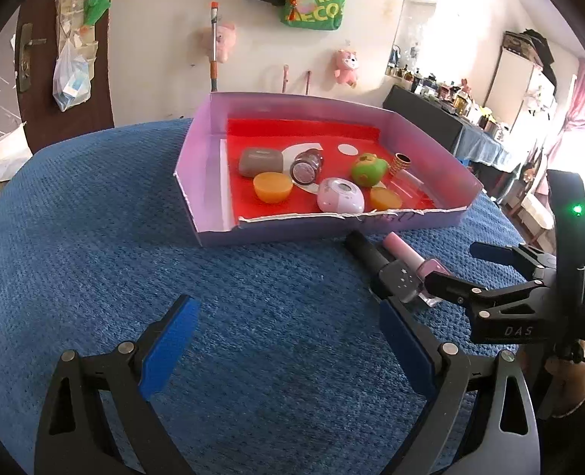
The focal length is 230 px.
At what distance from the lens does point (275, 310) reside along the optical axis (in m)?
0.151

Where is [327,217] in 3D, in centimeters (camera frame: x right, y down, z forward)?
(2.5, -1.4, 16.5)

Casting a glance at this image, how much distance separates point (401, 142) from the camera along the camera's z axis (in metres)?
0.345

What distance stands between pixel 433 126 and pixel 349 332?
4.529 feet

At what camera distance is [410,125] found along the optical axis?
31.7 cm

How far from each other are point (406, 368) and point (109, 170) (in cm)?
34.7

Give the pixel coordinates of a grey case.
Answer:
[260,161]

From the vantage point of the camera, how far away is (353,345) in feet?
0.464

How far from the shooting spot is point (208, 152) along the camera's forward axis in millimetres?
272

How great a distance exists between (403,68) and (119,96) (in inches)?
74.07

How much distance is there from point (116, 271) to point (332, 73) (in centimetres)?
151.2

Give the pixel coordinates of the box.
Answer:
(197, 168)

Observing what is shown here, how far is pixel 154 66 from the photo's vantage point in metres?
0.871

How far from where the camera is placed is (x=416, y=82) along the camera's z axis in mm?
1185

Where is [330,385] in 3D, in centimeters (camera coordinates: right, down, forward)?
(2.4, 9.0, 12.1)

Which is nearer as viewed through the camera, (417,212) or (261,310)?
(261,310)

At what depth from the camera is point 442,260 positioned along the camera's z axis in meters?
0.209

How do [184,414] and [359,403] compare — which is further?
[359,403]
